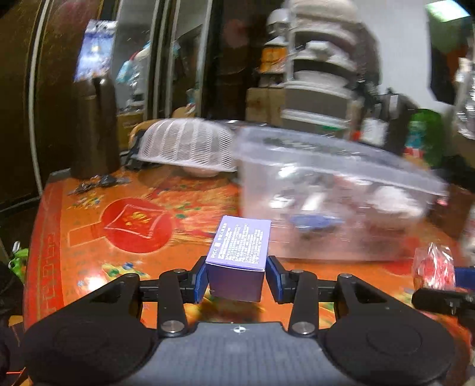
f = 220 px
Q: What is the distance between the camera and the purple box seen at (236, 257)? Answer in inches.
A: About 5.4 in.
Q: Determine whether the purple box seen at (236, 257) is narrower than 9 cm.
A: Yes.
